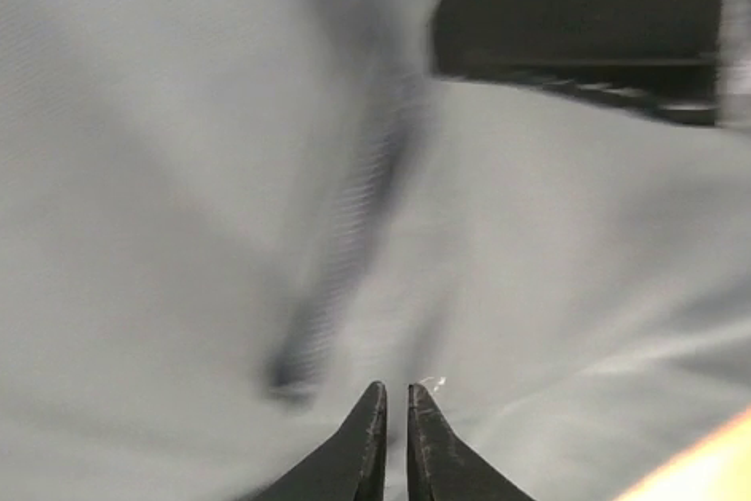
- Give me the fingertip distance to the grey cloth at <120, 113>.
- 11.0cm
